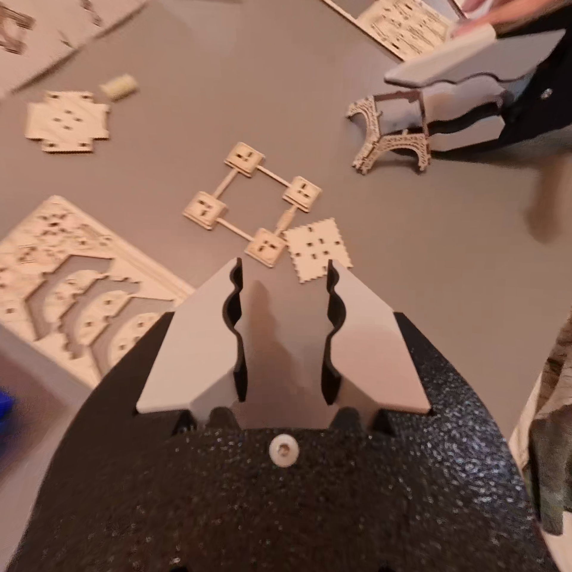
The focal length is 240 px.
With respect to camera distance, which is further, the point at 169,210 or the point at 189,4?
the point at 189,4

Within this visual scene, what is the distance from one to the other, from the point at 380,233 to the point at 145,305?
0.659ft

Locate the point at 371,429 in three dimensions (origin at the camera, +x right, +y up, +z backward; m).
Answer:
(0.024, -0.040, -0.067)

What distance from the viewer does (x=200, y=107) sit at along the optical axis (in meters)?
0.218

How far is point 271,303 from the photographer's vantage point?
18.9 cm

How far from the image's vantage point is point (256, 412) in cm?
17.2

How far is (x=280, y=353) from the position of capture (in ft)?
0.598

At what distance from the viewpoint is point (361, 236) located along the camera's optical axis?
0.691 feet

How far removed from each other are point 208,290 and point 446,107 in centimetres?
26.9

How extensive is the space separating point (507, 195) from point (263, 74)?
0.268 meters

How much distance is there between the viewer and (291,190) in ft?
0.675

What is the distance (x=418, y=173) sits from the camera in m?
0.231

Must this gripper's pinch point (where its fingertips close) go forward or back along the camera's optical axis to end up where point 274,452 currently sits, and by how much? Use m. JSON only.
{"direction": "back", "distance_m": 0.102}

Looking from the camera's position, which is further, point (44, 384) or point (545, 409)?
point (545, 409)

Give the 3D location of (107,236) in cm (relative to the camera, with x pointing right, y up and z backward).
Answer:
(-13.5, 3.7, -18.2)

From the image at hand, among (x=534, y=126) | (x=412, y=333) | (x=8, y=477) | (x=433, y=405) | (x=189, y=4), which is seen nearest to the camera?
(x=433, y=405)

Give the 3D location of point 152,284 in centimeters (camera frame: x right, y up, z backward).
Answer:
(-10.0, 0.1, -17.9)

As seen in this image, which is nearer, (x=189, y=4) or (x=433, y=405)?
(x=433, y=405)

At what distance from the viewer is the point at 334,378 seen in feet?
0.233

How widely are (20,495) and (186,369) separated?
184 mm

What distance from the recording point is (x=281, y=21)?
9.83 inches

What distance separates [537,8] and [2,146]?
0.384 metres

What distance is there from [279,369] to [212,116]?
0.750ft

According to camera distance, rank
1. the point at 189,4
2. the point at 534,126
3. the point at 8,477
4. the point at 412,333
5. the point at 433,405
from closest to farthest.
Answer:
the point at 433,405 → the point at 412,333 → the point at 8,477 → the point at 534,126 → the point at 189,4

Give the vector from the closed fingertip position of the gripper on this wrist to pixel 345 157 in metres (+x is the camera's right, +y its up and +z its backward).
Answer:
(0.056, 0.107, -0.073)

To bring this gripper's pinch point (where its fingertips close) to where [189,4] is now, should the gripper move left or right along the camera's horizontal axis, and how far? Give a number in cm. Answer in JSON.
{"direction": "left", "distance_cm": 9.7}

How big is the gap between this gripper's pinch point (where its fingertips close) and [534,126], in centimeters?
24.4
